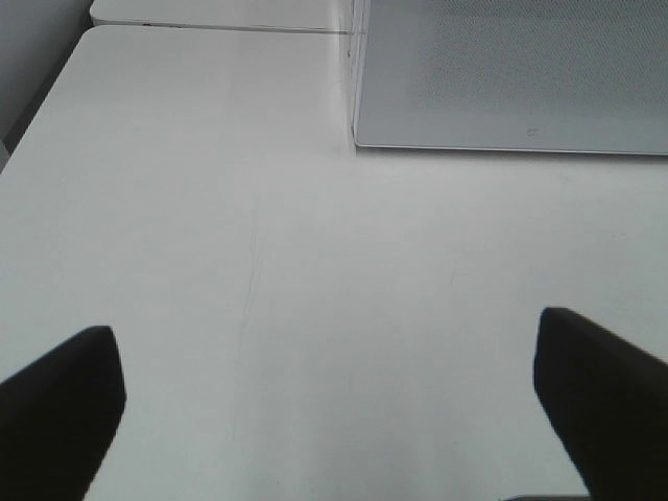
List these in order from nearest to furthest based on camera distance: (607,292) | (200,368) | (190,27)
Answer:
1. (200,368)
2. (607,292)
3. (190,27)

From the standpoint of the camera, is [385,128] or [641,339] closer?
[641,339]

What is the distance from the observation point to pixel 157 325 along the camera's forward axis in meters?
0.399

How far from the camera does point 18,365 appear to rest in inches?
14.74

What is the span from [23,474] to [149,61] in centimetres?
63.1

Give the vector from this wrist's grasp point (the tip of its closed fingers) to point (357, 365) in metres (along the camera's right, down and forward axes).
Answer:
(0.019, 0.070, 0.259)

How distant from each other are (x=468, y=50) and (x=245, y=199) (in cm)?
23.8

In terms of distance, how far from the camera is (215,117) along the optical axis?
0.569m

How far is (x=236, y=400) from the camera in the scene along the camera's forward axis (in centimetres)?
36.1

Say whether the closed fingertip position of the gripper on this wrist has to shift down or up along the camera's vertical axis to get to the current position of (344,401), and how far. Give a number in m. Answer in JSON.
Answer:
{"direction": "down", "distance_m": 0.090}

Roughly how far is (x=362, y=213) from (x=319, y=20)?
362 mm

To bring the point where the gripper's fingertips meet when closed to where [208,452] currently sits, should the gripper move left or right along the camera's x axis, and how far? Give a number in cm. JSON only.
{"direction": "left", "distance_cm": 8.0}

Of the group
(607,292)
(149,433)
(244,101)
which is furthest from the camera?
(244,101)

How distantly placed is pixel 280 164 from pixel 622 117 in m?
0.331

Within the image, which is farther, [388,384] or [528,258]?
[528,258]

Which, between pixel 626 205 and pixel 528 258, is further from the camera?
pixel 626 205

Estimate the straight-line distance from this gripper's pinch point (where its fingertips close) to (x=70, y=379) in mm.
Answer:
54

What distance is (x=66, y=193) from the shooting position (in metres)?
0.488

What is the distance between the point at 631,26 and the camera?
42.3 centimetres

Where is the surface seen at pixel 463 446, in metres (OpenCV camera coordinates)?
(0.087, 0.145, 0.345)

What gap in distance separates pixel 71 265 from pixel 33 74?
1.115 feet

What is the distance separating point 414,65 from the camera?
0.450 m

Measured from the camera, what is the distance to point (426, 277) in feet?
1.425

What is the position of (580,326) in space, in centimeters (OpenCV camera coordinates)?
(5.1, 2.0, 10.6)

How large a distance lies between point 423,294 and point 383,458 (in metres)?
0.134

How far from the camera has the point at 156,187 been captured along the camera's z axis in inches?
19.53

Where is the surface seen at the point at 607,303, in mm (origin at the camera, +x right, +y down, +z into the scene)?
(223, 61, 420)
